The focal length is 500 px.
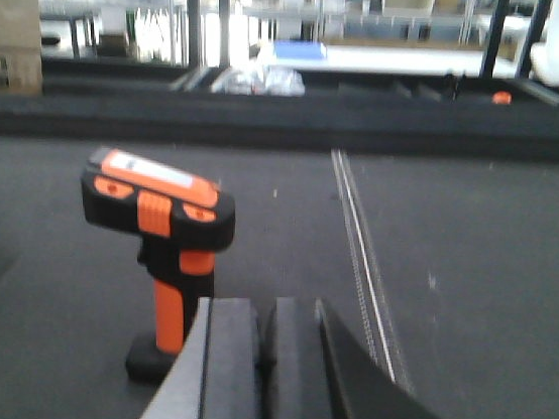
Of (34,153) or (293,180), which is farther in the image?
(34,153)

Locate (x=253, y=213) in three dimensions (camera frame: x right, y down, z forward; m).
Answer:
(-0.035, 0.005, 0.679)

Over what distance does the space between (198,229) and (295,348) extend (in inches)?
9.09

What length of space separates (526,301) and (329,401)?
504mm

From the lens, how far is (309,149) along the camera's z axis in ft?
3.068

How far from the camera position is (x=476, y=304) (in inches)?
20.33

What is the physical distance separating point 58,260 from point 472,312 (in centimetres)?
44.0

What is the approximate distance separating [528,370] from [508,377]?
0.077ft

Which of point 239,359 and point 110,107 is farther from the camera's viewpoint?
point 110,107

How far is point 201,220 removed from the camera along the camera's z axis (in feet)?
1.056

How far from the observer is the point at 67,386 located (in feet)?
1.286

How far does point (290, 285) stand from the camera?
0.530 m

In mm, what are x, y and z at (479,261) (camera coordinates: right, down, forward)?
(232, 60, 594)

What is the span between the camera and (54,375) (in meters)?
0.402

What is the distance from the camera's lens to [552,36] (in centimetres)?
150.9

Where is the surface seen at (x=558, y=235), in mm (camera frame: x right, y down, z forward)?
(357, 33, 660)

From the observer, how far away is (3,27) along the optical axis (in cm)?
101.3

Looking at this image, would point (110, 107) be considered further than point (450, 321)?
Yes

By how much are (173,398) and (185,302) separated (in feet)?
0.946

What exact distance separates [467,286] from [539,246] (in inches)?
5.99

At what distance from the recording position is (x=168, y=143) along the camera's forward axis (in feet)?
3.069

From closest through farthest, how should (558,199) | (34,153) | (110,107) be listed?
(558,199) → (34,153) → (110,107)

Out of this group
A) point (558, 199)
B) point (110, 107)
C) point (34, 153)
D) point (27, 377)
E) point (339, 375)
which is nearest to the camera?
point (339, 375)
